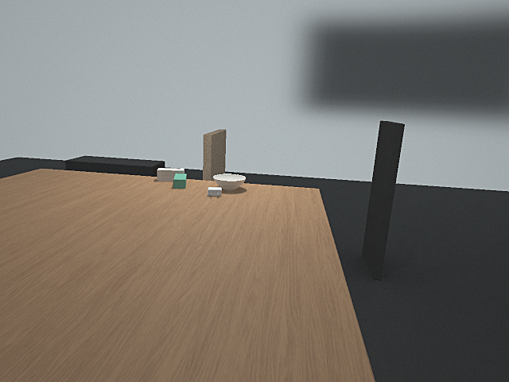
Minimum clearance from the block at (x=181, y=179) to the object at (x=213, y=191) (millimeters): 87 millimeters
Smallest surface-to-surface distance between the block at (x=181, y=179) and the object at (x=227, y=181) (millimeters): 82 millimeters
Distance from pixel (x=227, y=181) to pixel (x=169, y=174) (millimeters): 222 millimeters
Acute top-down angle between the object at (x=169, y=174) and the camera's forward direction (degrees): 81 deg
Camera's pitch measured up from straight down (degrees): 76 deg
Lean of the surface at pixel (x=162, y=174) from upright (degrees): 2 deg
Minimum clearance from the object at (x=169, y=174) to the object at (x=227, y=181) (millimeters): 116 millimeters
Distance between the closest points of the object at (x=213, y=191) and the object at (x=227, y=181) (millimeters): 22 millimeters
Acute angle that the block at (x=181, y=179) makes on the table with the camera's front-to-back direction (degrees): 9 deg
